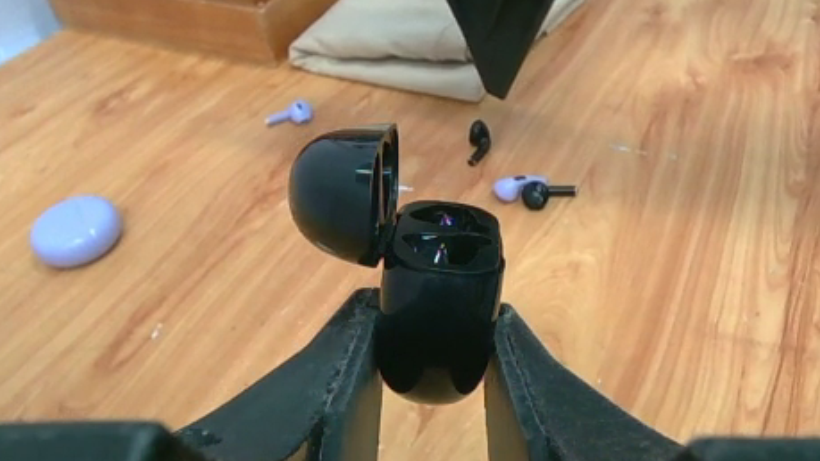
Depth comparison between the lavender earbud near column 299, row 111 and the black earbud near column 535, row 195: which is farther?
the lavender earbud
